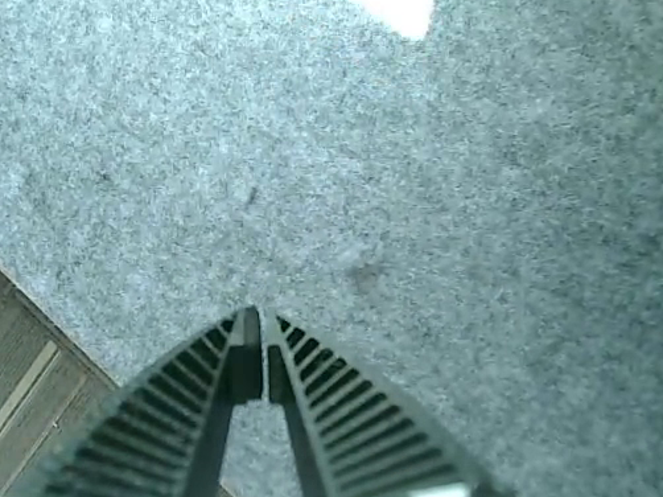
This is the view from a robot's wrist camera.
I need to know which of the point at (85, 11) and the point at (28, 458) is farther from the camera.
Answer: The point at (28, 458)
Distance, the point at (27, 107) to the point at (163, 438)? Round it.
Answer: Approx. 28 cm
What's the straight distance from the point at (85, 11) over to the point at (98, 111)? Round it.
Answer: Approx. 5 cm
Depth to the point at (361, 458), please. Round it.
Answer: Approx. 9 cm
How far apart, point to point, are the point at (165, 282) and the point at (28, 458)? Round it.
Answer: Approx. 105 cm
